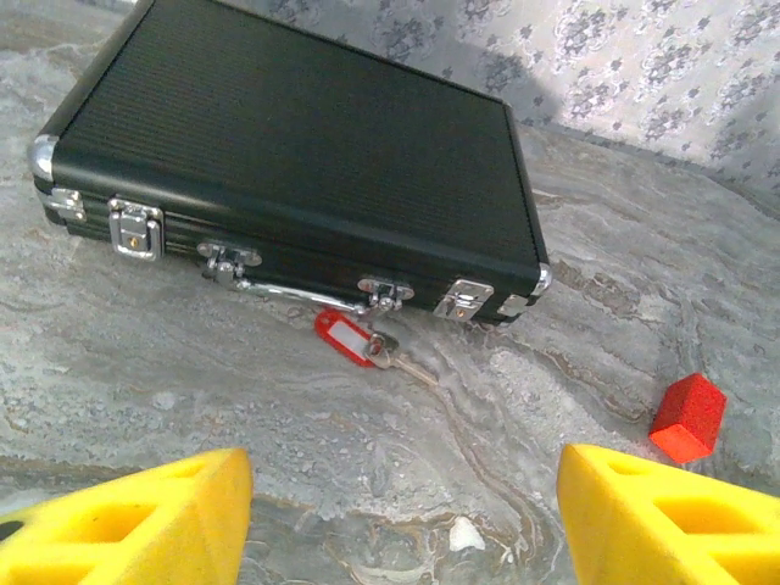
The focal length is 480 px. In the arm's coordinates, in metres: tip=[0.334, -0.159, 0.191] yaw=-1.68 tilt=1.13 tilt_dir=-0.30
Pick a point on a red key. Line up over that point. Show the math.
Red key: at (334, 328)
Going straight down, the gripper lands at: (266, 575)
Offset right in the image ≈ 0.020 m
Offset up in the image ≈ 0.138 m
Image right, in the arm's axes = (cos(yaw), sin(yaw)) = (cos(-1.68), sin(-1.68)) = (-0.109, -0.994)
Image up, in the arm's axes = (-sin(yaw), cos(yaw)) = (0.994, -0.109)
Move = offset right × image right + offset up × image up = 0.020 × (-0.109, -0.994) + 0.138 × (0.994, -0.109) = (0.135, -0.035) m
Goal = tip + move = (0.334, -0.159) + (0.135, -0.035) = (0.469, -0.194) m
Length of the move = √(0.135² + (-0.035)²) = 0.139 m
Lined up already (within 0.02 m)? 0.139 ≥ 0.02, so no
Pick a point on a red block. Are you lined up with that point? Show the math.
Red block: at (686, 425)
Going straight down, the gripper lands at: (266, 575)
Offset right in the image ≈ 0.267 m
Offset up in the image ≈ 0.098 m
Image right, in the arm's axes = (cos(yaw), sin(yaw)) = (cos(-1.68), sin(-1.68)) = (-0.109, -0.994)
Image up, in the arm's axes = (-sin(yaw), cos(yaw)) = (0.994, -0.109)
Move = offset right × image right + offset up × image up = 0.267 × (-0.109, -0.994) + 0.098 × (0.994, -0.109) = (0.068, -0.276) m
Goal = tip + move = (0.334, -0.159) + (0.068, -0.276) = (0.402, -0.435) m
Length of the move = √(0.068² + (-0.276)²) = 0.284 m
Lined up (within 0.02 m)? 0.284 ≥ 0.02, so no
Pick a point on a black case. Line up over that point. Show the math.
Black case: at (345, 179)
Going straight down, the gripper lands at: (266, 575)
Offset right in the image ≈ 0.003 m
Offset up in the image ≈ 0.202 m
Image right, in the arm's axes = (cos(yaw), sin(yaw)) = (cos(-1.68), sin(-1.68)) = (-0.109, -0.994)
Image up, in the arm's axes = (-sin(yaw), cos(yaw)) = (0.994, -0.109)
Move = offset right × image right + offset up × image up = 0.003 × (-0.109, -0.994) + 0.202 × (0.994, -0.109) = (0.200, -0.025) m
Goal = tip + move = (0.334, -0.159) + (0.200, -0.025) = (0.534, -0.184) m
Length of the move = √(0.200² + (-0.025)²) = 0.202 m
Lined up already (within 0.02 m)? 0.202 ≥ 0.02, so no
